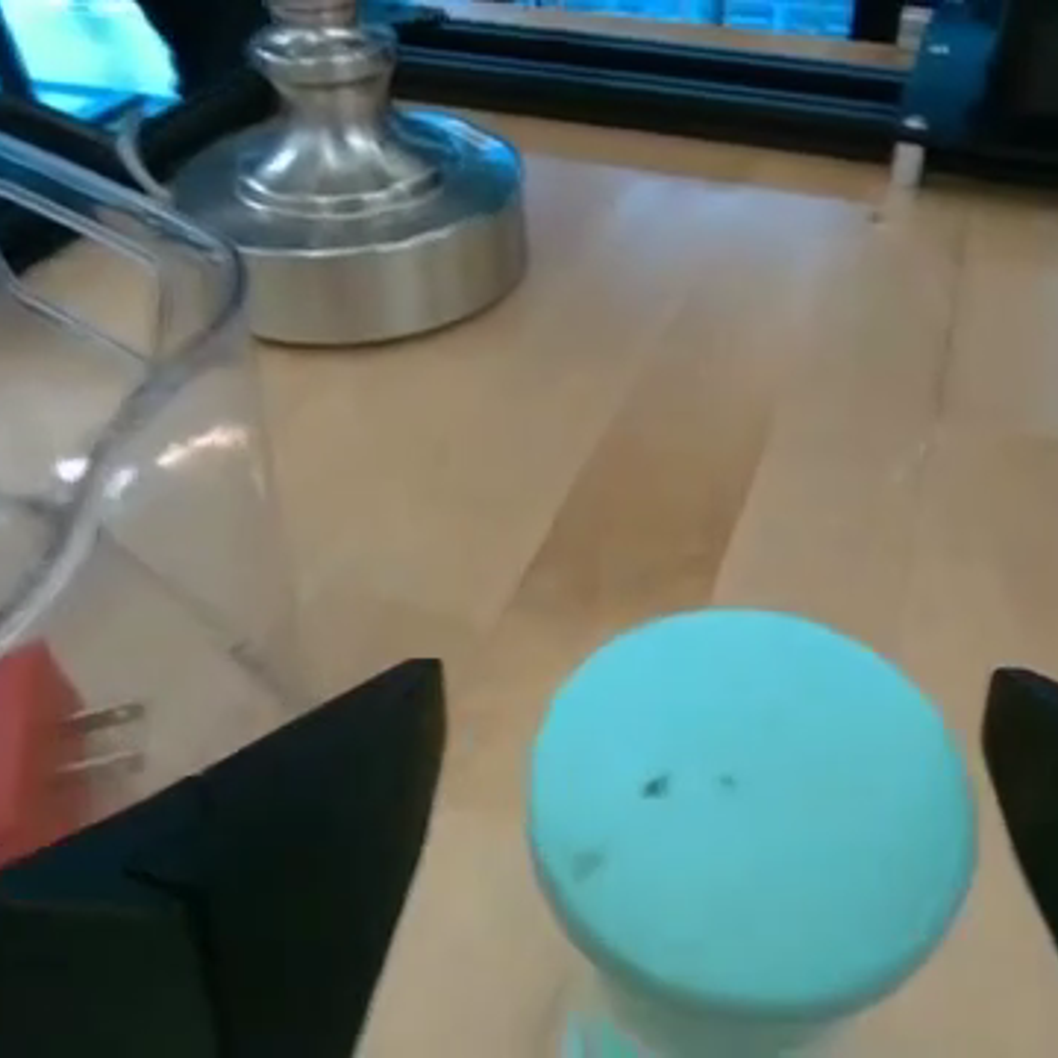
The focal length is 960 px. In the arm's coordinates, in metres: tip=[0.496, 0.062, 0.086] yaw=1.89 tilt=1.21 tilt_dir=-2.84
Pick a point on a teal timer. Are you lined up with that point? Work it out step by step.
Teal timer: at (747, 777)
Spot straight below the gripper: (710, 704)
Offset right in the picture ~ 0.002 m
Offset up in the picture ~ -0.015 m
Picture right, in the arm's axes = (cos(yaw), sin(yaw)) = (cos(1.89), sin(1.89)) = (-0.314, 0.949)
Picture up, in the arm's axes = (-sin(yaw), cos(yaw)) = (-0.949, -0.314)
Move = offset right * picture right + offset up * picture up = 0.002 * (-0.314, 0.949) + (-0.015) * (-0.949, -0.314) = (0.014, 0.007) m
Goal = tip + move = (0.496, 0.062) + (0.014, 0.007) = (0.510, 0.069) m
Distance to move = sqrt(0.014**2 + 0.007**2) = 0.016 m
Lined up (within 0.02 m)? 0.016 < 0.02, so yes
